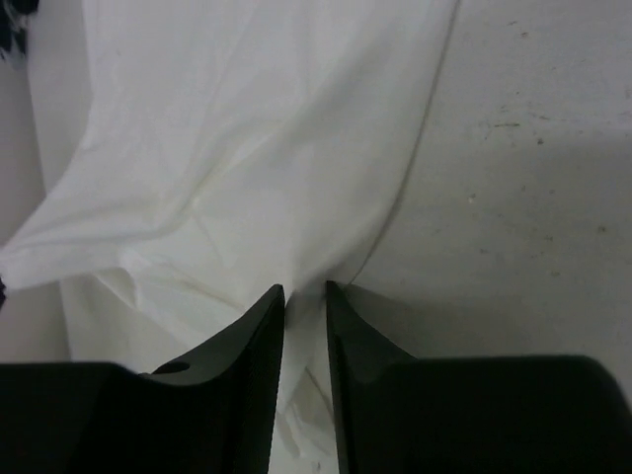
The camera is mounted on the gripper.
[INFO] the fabric located at (248, 129) depth from viewpoint (cm): 17
[INFO] line length the fabric located at (248, 129) to the surface at (365, 331) (cm): 11
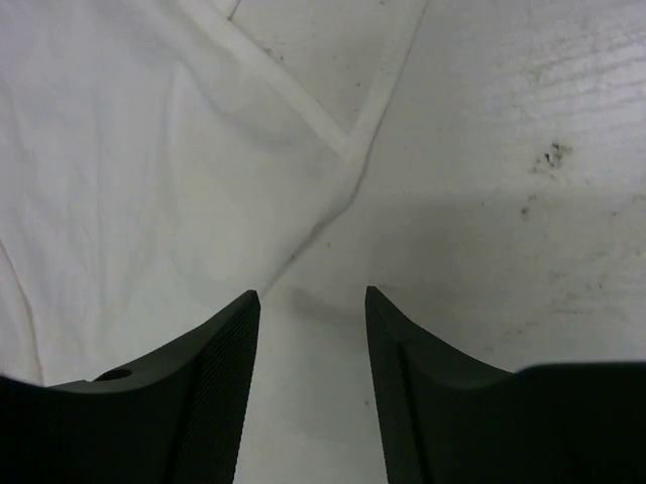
[INFO] the surface at (249, 261) depth from viewpoint (cm): 19
[INFO] line length the surface at (75, 200) to the surface at (249, 261) (cm): 15
